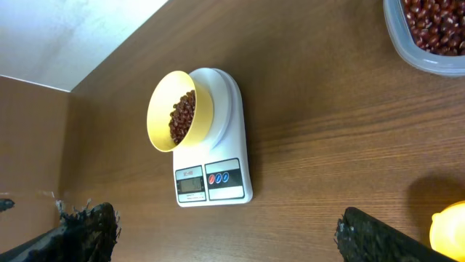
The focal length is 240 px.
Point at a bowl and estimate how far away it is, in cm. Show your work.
Pixel: (176, 84)
Opposite edges: (179, 70), (179, 148)
Size in the image = 148 - 70 = 78 px
Real size ~ 11.4 cm
Distance from the camera = focal length * real size / size in the image = 240 * 11.4 / 78 = 35.1 cm
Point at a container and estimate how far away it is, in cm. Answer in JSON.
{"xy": [439, 65], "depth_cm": 16.5}
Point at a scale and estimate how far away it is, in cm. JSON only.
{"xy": [211, 164], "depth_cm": 36.0}
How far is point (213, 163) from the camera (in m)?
0.357
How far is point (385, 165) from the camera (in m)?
0.236
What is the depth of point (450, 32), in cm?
18.8
